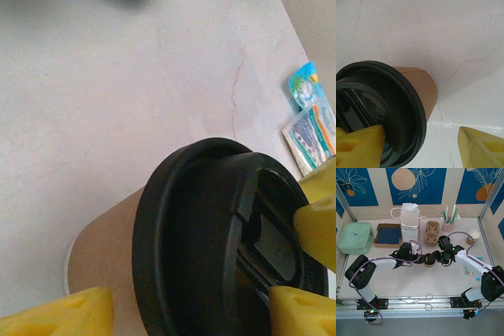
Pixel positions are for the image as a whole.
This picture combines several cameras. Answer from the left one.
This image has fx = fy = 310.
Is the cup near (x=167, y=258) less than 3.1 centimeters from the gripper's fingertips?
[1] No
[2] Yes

[2]

